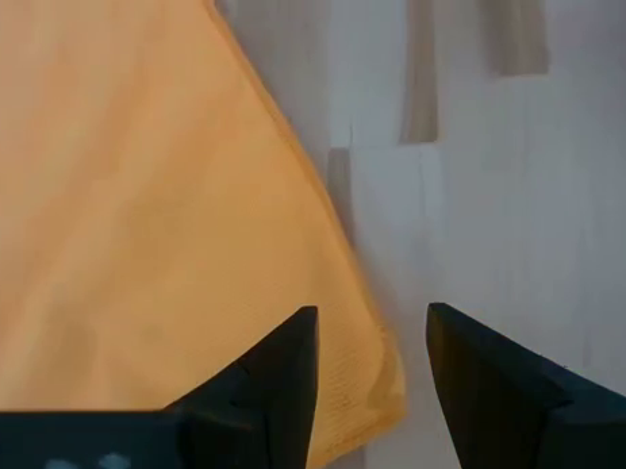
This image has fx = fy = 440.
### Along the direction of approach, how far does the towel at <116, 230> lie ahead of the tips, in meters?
Still 0.091 meters.

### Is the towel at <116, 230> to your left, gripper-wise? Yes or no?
yes

